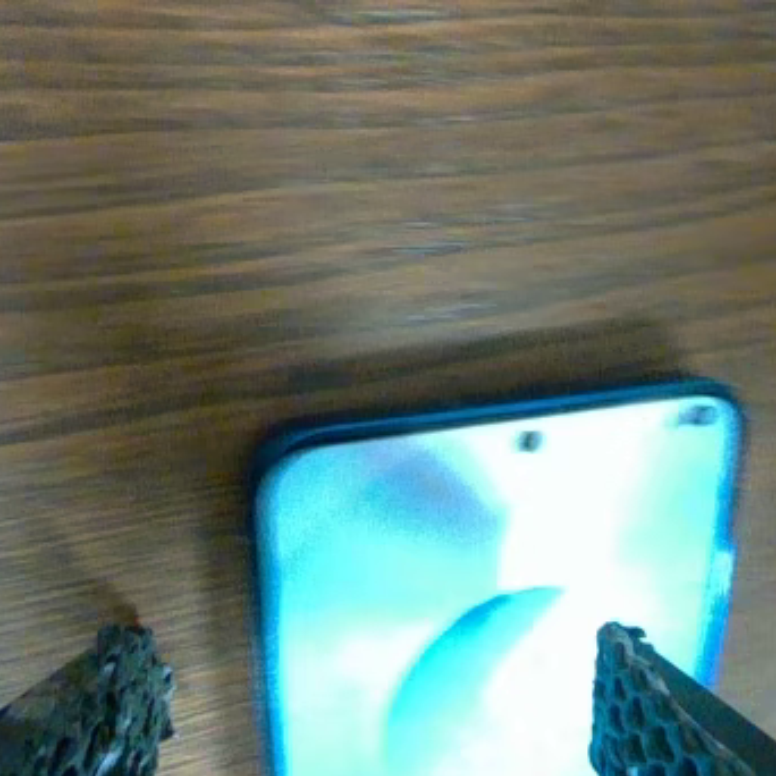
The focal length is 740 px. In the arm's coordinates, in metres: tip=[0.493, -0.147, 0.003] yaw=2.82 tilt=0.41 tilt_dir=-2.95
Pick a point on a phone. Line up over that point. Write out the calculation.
Phone: at (470, 532)
Spot straight below the gripper: (371, 652)
Error right in the image ≈ 0.014 m
Error up in the image ≈ 0.016 m
Image right, in the arm's axes = (cos(yaw), sin(yaw)) = (cos(2.82), sin(2.82)) = (-0.949, 0.316)
Image up, in the arm's axes = (-sin(yaw), cos(yaw)) = (-0.316, -0.949)
Move = error right × image right + error up × image up = 0.014 × (-0.949, 0.316) + 0.016 × (-0.316, -0.949) = (-0.018, -0.011) m
Target = tip + move = (0.493, -0.147) + (-0.018, -0.011) = (0.475, -0.158) m
Length of the move = √((-0.018)² + (-0.011)²) = 0.021 m
Lined up before the move (within 0.02 m)? 0.021 ≥ 0.02, so no
